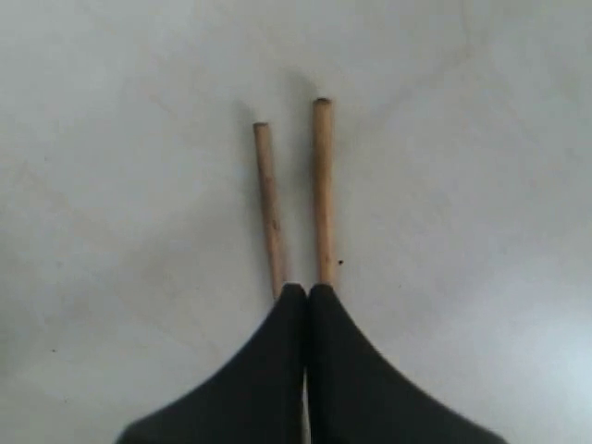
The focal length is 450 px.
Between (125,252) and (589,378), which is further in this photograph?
(589,378)

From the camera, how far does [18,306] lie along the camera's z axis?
16.2 centimetres

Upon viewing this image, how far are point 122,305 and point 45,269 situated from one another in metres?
0.029

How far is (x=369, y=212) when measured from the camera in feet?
0.570

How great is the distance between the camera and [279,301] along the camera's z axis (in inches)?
4.13

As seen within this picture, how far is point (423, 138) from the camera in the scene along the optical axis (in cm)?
16.5

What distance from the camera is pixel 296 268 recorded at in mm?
178

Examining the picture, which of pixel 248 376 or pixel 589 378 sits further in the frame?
pixel 589 378

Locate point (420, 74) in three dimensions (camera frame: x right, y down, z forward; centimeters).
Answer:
(4.3, -4.4, 15.6)

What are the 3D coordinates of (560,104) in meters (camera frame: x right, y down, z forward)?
(0.098, -0.037, 0.170)

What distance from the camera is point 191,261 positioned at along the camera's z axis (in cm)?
16.8

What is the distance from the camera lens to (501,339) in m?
0.214

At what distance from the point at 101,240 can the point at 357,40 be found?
109 millimetres

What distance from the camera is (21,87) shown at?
5.32 inches

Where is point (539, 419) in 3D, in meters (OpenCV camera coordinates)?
(0.130, 0.115, 0.244)

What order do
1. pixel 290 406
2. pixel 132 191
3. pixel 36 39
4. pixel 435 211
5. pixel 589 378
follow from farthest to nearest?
pixel 589 378 > pixel 435 211 > pixel 132 191 > pixel 36 39 > pixel 290 406

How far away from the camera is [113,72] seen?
138 millimetres

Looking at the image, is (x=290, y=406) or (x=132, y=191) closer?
(x=290, y=406)

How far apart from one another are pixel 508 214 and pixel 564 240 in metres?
0.033

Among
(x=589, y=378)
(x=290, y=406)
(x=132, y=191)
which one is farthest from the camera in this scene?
(x=589, y=378)

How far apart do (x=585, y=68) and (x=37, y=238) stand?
20.0 cm

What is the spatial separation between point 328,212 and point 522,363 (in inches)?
5.27
